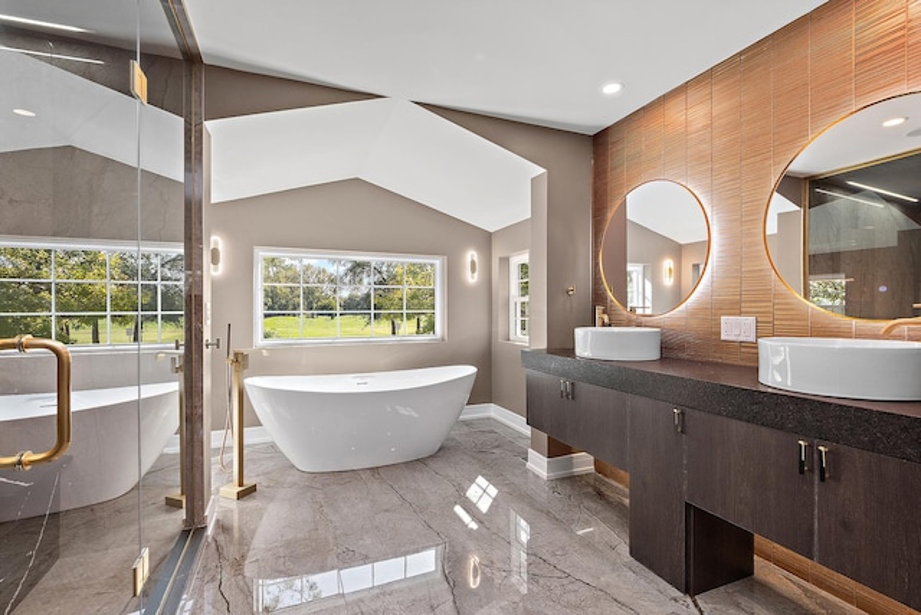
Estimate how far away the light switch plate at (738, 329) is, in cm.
235.0
